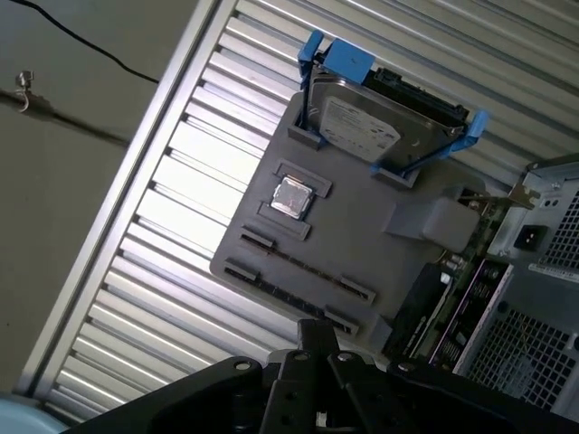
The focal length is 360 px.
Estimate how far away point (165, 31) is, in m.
1.163
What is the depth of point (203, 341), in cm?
37.3
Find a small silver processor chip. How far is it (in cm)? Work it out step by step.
Position in the image: (292, 196)
Opposite edges: (275, 189), (307, 205)
Apparent size = √((307 − 275)² + (205 − 189)²) = 36 px
True size ≈ 3.4 cm
Distance = focal length × true size ÷ apparent size = 360 × 3.4 ÷ 36 = 34.0 cm
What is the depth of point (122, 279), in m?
0.375
